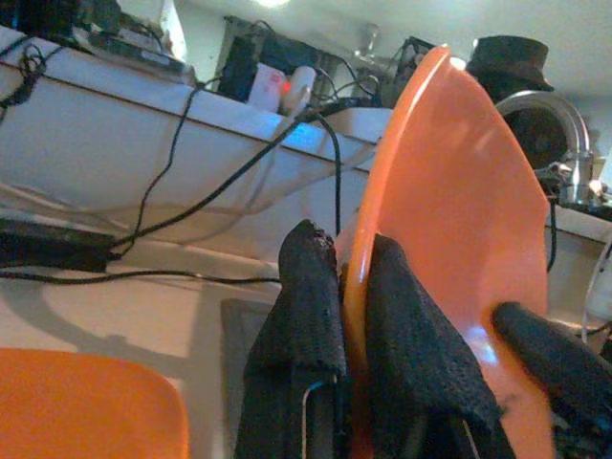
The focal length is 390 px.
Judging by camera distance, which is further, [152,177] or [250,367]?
[152,177]

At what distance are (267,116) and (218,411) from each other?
0.324 metres

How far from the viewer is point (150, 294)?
42.2cm

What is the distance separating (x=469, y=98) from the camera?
131mm

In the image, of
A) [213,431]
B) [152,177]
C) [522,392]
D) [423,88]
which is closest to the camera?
[423,88]

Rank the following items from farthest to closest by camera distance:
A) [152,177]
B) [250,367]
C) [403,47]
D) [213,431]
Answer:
[403,47] > [152,177] > [213,431] > [250,367]

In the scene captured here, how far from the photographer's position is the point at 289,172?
492 millimetres

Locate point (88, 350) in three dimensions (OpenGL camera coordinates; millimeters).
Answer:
(-178, -93, -308)

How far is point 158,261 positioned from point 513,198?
16.08 inches

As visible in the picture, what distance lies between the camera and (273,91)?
506mm

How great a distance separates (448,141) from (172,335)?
1.032 feet

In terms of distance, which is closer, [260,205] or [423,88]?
[423,88]

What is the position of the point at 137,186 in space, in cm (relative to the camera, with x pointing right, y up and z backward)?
(-20.2, 5.6, -45.0)

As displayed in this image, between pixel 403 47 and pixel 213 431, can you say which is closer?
pixel 213 431

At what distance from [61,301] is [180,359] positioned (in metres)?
0.130

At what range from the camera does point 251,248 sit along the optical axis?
515 millimetres

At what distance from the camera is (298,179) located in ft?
1.634

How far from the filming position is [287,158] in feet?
1.596

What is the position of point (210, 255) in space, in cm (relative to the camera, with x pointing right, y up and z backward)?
(-12.7, -2.8, -49.8)

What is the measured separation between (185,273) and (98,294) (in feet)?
0.362

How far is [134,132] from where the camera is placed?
0.433 metres

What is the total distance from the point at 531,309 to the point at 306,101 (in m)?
0.362

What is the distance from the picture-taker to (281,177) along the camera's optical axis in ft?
1.613
